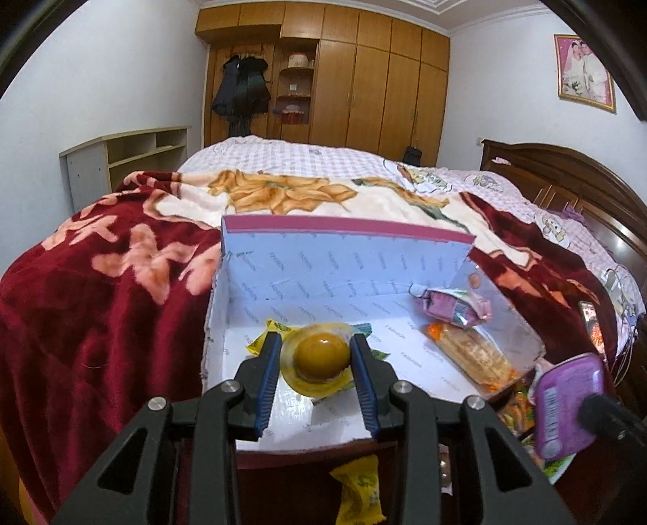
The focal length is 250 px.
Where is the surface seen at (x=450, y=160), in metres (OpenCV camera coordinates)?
(1.608, -1.354, 2.340)

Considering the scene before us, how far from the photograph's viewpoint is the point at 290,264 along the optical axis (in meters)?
0.230

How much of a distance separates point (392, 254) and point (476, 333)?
12.0cm

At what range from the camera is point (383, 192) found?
0.579 meters

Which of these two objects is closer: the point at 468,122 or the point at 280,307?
the point at 280,307

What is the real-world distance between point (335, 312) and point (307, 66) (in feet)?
10.358

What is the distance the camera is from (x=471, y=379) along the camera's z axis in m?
0.181

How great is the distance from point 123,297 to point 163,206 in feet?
0.837

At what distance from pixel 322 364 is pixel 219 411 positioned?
0.054 meters

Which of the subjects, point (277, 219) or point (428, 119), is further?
point (428, 119)

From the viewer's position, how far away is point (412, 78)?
2039 millimetres

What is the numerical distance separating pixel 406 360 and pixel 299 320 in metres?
0.104

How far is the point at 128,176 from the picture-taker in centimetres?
47.8

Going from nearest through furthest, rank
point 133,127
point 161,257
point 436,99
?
point 161,257 → point 133,127 → point 436,99

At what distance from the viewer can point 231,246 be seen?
204mm

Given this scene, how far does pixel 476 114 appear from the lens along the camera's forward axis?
1727 mm

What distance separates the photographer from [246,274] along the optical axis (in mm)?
226

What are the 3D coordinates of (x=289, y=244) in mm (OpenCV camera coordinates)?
(-20, -28, 216)

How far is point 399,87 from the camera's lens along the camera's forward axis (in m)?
2.119

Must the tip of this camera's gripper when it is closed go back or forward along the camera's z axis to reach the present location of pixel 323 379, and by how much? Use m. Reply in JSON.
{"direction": "back", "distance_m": 0.021}

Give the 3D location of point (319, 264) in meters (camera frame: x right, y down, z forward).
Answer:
(0.006, -0.012, 0.236)

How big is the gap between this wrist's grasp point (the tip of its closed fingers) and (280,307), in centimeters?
11.4

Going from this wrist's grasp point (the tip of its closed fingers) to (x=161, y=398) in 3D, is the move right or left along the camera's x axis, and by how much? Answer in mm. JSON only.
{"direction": "left", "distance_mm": 51}

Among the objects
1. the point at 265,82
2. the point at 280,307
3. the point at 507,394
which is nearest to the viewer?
the point at 507,394

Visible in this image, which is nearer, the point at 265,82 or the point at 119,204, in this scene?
the point at 119,204

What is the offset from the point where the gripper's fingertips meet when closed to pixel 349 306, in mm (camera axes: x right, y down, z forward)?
(39, -4, 123)

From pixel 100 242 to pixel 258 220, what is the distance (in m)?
0.235
